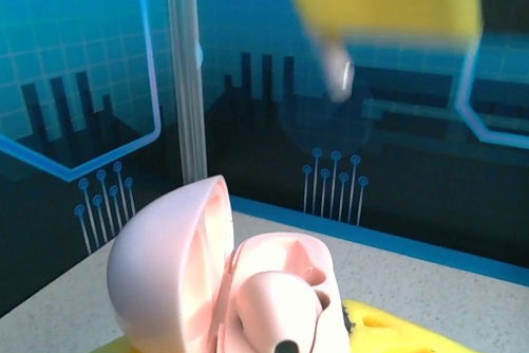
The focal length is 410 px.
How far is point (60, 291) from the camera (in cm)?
60.9
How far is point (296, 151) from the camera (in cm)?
78.7
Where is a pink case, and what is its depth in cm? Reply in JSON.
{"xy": [178, 274], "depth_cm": 5.5}
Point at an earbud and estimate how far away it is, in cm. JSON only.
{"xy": [277, 303], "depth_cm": 5.9}
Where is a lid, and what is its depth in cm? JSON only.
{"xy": [169, 254], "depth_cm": 5.8}
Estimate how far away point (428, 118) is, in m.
0.658
